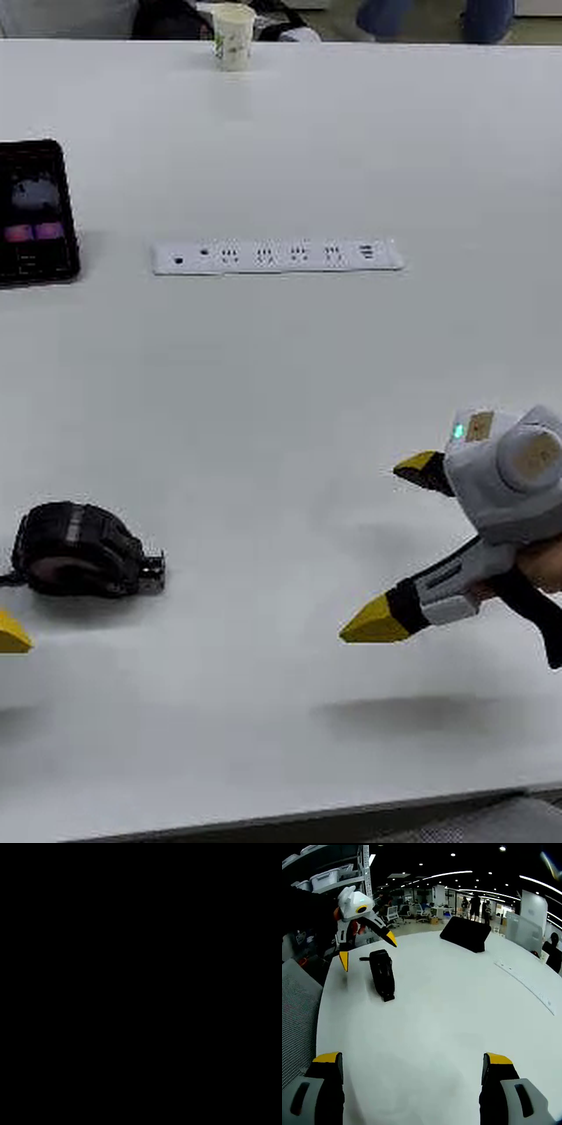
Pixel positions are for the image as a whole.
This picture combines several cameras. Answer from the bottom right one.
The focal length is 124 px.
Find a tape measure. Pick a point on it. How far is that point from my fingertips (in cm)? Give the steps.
Where the fingertips would meet: at (416, 1049), depth ≈ 12.5 cm
Tape measure: at (381, 974), depth ≈ 25.8 cm
Forward = object depth − fingertip depth = 25.8 − 12.5 = 13.3 cm
Right of the fingertips ≈ -7.1 cm
Down from the fingertips ≈ -10.1 cm
Straight-line distance = √(forward² + right² + down²) = √(13.3² + (-7.1)² + (-10.1)²) = 18.1 cm
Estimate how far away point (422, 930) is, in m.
3.114
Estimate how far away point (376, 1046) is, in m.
0.180
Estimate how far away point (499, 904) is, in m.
3.317
